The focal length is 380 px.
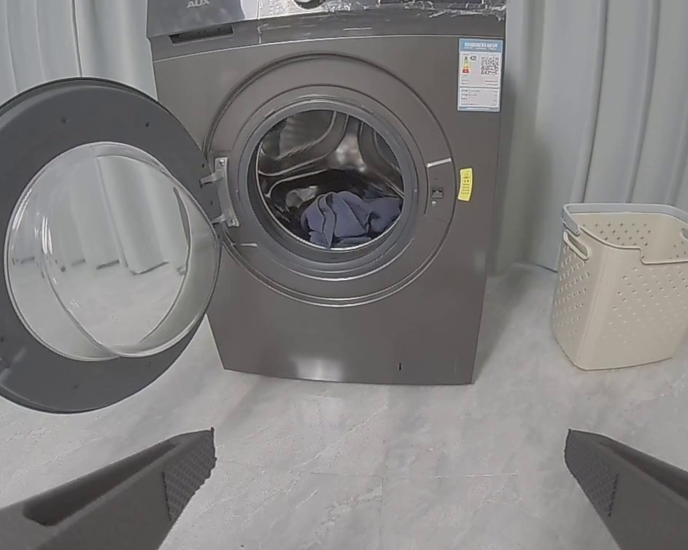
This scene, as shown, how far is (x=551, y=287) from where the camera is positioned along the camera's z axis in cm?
114.5

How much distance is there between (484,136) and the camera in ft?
1.791

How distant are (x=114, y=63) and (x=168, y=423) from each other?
3.744 feet

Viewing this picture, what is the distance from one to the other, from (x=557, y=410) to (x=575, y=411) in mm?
42

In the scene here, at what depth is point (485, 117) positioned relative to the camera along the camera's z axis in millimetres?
531

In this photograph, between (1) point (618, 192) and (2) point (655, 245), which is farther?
(1) point (618, 192)

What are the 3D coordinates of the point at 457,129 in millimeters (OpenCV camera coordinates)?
(176, -228, 549)

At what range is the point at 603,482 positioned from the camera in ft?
0.262

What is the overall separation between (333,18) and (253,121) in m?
0.215

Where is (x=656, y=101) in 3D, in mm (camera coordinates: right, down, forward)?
(982, -539, 883)

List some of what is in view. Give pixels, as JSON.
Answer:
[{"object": "machine", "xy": [335, 168]}]

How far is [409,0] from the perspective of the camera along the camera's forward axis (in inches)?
17.94

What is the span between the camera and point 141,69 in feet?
3.433

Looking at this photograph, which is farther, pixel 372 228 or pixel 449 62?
pixel 372 228

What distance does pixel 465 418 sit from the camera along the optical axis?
0.759 m

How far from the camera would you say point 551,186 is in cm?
109.6

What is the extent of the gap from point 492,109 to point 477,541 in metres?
0.700

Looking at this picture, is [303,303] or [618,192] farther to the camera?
[618,192]
